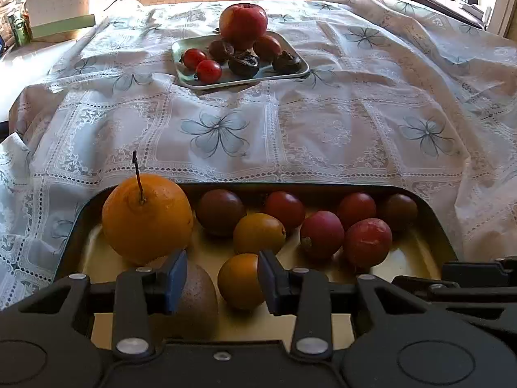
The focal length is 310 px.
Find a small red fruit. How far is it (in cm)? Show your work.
Position in the image: (321, 231)
Opposite edges: (305, 252), (337, 216)
Apparent size = sqrt((337 - 305)^2 + (252 - 216)^2) = 48 px
Real size ≈ 3.7 cm
Depth = focal length * real size / apparent size = 310 * 3.7 / 48 = 23.9 cm
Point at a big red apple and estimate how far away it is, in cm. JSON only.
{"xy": [244, 23], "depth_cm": 40.2}
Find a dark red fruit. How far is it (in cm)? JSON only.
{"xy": [368, 238], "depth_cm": 20.1}
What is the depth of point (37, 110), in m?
0.465
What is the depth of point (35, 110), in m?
0.472
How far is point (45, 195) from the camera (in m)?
0.285
